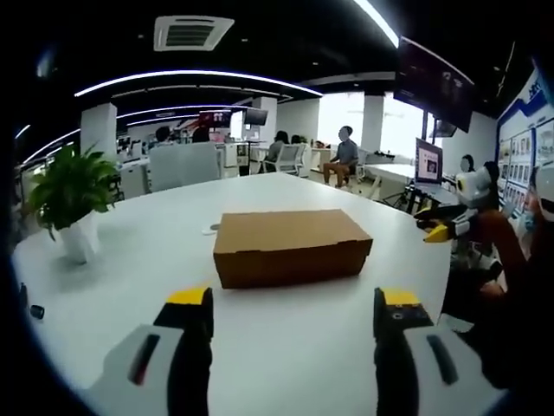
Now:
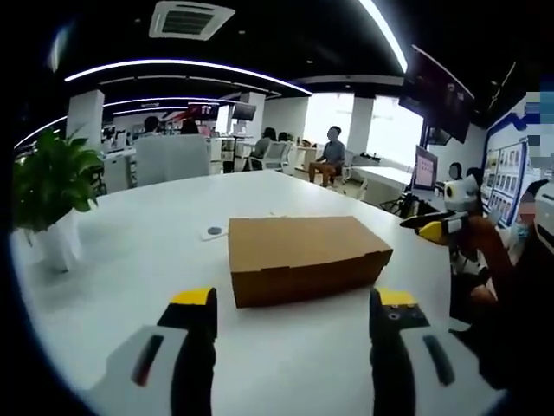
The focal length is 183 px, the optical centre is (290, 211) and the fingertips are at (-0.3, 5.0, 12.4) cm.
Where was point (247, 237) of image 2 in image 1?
[237, 227]
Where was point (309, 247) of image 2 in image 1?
[290, 235]
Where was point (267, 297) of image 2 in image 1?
[252, 280]
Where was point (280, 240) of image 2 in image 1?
[263, 230]
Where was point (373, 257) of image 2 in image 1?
[350, 246]
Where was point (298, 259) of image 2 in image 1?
[277, 245]
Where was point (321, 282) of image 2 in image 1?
[300, 268]
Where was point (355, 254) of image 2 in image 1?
[328, 242]
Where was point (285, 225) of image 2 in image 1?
[272, 218]
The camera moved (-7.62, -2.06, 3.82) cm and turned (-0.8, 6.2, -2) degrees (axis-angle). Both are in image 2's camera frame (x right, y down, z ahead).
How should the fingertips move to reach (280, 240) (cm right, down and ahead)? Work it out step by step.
Same point in image 1: (263, 230)
Lens distortion: small
Without the rotation = (263, 230) rotated by (0.8, -6.2, 2) degrees = (242, 226)
Shift in x = 242 − 280 = -38 px
Pixels from centre = 242 − 290 = -48 px
Depth = (focal length × move right − pixels from centre × move ahead) ÷ shift = (183 × (-7.62) − (-48) × 3.82) ÷ (-38) = (-1394.46 − (-183.36)) ÷ (-38) = -1211.1 ÷ (-38) = 31.9 cm
Right of the camera ≈ -1.6 cm
Down from the camera ≈ 5.2 cm
From the fingertips = (right, down, depth) − fingertips = (-1.6, 5.2, 31.9) − (-0.3, 5.0, 12.4) = (-1.3, 0.2, 19.5) cm
Would the fingertips close on that exact spot? no
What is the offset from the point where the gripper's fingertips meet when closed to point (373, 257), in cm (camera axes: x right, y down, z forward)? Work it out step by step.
Same point in image 1: (350, 246)
Lens distortion: too large to triangulate
Depth ≈ 31.2 cm
Right of the camera ≈ 15.8 cm
Down from the camera ≈ 8.8 cm
From the fingertips = (right, down, depth) − fingertips = (15.8, 8.8, 31.2) − (-0.3, 5.0, 12.4) = (16.1, 3.8, 18.8) cm
Would the fingertips close on that exact spot? no
